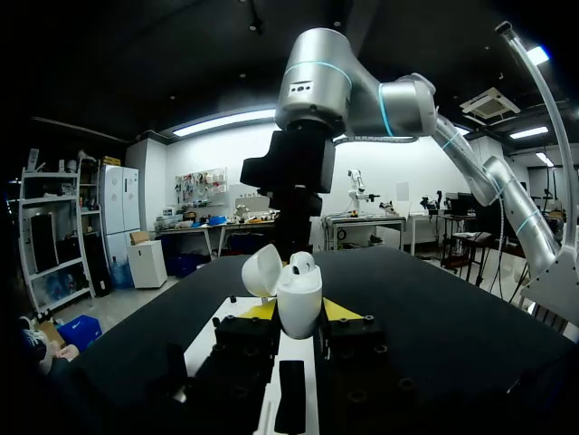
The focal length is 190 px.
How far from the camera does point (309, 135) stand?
192 millimetres

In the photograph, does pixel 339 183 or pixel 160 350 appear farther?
pixel 339 183

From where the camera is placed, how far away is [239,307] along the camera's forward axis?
0.296 m

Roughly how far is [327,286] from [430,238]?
3.584 m

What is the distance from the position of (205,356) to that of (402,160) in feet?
11.817

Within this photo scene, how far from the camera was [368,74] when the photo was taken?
0.215 meters

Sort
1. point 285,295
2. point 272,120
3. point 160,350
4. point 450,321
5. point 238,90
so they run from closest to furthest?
1. point 285,295
2. point 160,350
3. point 450,321
4. point 238,90
5. point 272,120

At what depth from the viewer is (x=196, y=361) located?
15.6cm

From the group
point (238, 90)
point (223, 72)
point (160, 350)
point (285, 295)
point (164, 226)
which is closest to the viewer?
point (285, 295)

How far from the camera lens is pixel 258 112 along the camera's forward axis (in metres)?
2.492

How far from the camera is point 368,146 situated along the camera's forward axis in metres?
2.927

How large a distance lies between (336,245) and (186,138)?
3.448 m

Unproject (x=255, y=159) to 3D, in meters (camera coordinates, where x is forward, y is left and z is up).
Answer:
(0.212, 0.056, 0.081)

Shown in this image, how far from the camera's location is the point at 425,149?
2897 millimetres

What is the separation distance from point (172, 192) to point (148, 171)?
677mm

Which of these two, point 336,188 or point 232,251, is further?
point 336,188

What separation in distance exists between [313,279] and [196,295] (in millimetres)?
358

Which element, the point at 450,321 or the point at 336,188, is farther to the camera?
the point at 336,188

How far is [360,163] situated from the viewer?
2.954 m

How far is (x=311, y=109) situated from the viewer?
0.180 meters

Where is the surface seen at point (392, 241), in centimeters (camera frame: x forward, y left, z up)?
(292.9, -148.5, -22.2)

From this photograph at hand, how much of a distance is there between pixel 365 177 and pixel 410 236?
1269mm

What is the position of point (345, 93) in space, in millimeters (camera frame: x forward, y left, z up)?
(191, -53, 167)
